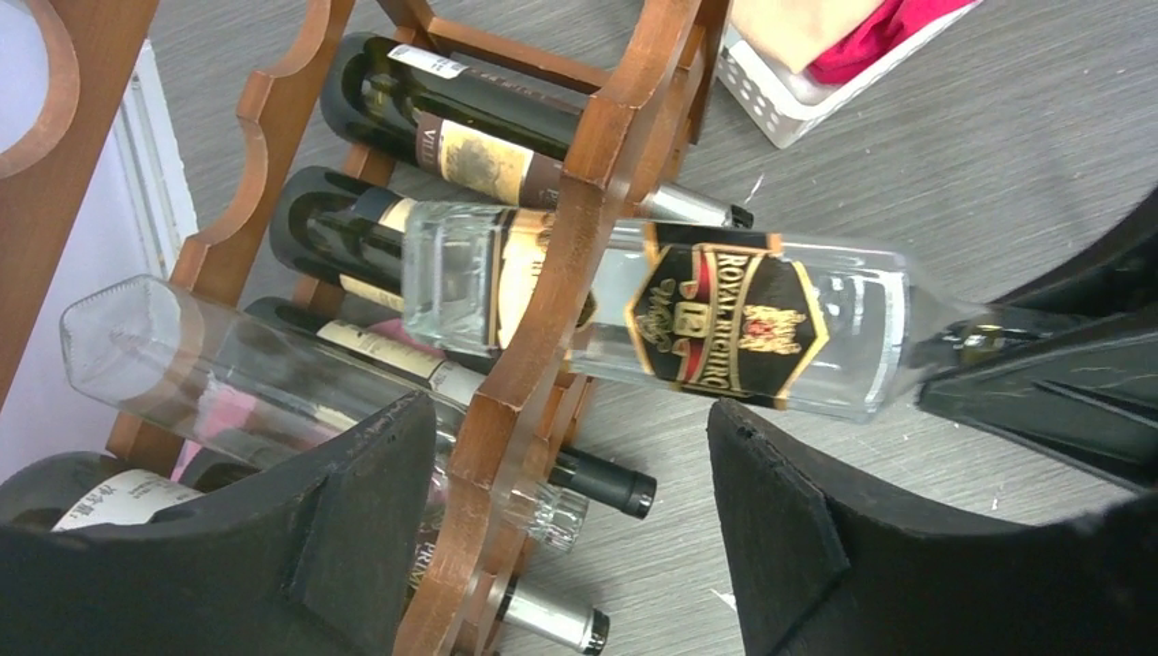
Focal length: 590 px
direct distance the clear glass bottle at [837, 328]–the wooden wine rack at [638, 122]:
10 centimeters
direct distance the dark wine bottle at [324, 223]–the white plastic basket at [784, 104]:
29 centimeters
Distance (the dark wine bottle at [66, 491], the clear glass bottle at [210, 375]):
8 centimeters
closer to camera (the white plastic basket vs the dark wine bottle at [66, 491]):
the dark wine bottle
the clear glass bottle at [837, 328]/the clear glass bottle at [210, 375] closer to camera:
the clear glass bottle at [837, 328]
